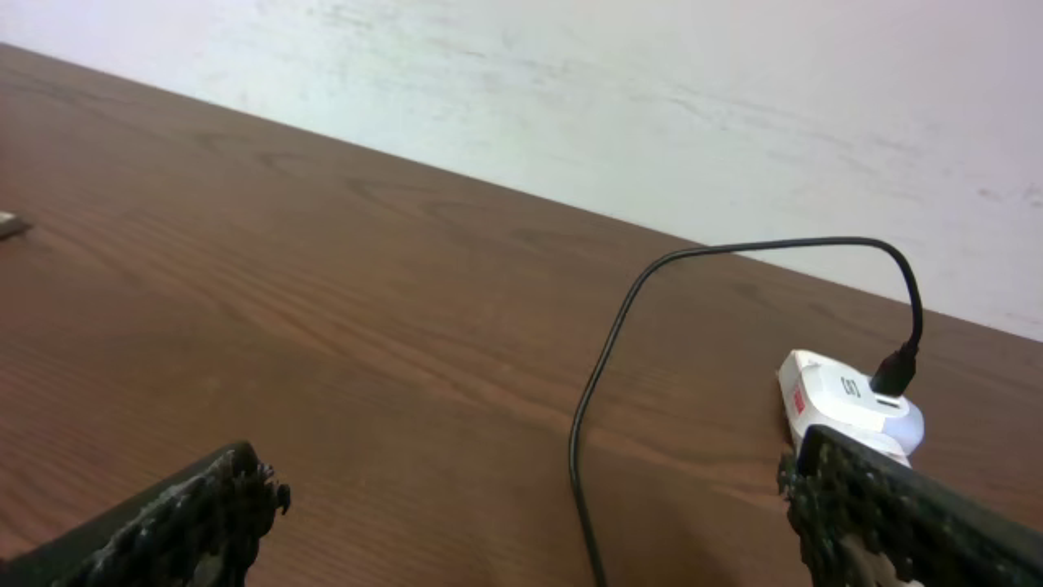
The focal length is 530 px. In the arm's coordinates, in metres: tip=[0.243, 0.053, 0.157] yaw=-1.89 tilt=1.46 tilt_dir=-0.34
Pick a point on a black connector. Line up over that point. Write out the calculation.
Black connector: pixel (897, 372)
Spot straight below the gripper: below the picture
Offset right in the picture ≈ 0.244 m
Offset up in the picture ≈ 0.182 m
Picture right, in the arm's axes = (cos(yaw), sin(yaw)) = (cos(-1.89), sin(-1.89)) = (-0.314, -0.949)
Picture up, in the arm's axes = (-sin(yaw), cos(yaw)) = (0.949, -0.314)
Move = offset right · picture right + offset up · picture up = 0.244 · (-0.314, -0.949) + 0.182 · (0.949, -0.314) = (0.096, -0.289) m
New position = tip + move = (0.243, 0.053) + (0.096, -0.289) = (0.339, -0.236) m
Distance to move = √(0.096² + (-0.289)²) = 0.305 m
Lined up already (within 0.02 m)? 0.305 ≥ 0.02, so no
